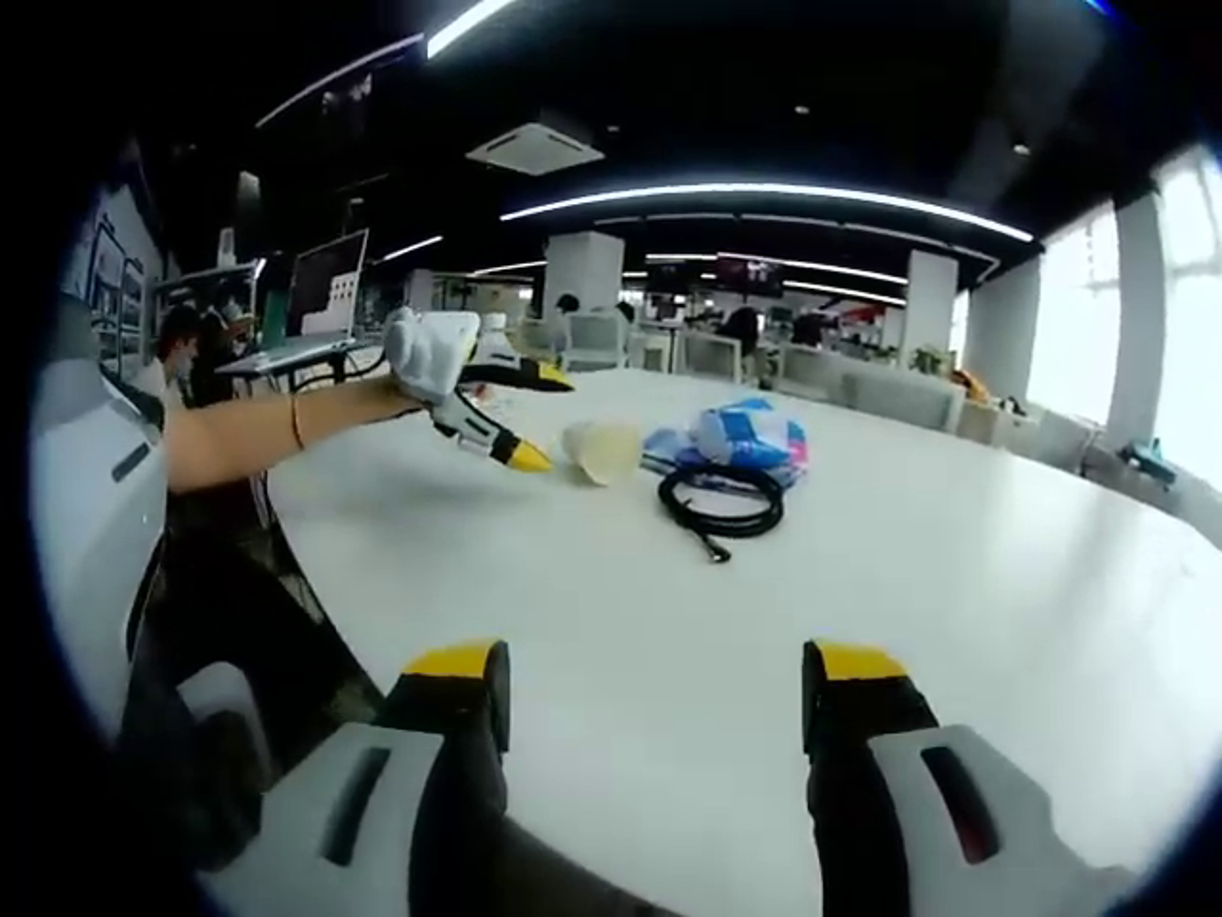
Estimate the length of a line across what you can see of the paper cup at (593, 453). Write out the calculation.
Real span ~ 8.5 cm
Opposite edges: (566, 453), (640, 453)
Span in the image = 640 - 566 = 74 px
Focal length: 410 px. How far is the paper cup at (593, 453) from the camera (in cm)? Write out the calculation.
Depth = focal length * real span / span in the image = 410 * 8.5 / 74 = 47.1 cm
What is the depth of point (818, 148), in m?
2.704
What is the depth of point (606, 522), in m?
0.369
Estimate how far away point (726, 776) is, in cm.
14.3
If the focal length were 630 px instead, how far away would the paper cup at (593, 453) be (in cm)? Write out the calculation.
Depth = focal length * real span / span in the image = 630 * 8.5 / 74 = 72.4 cm
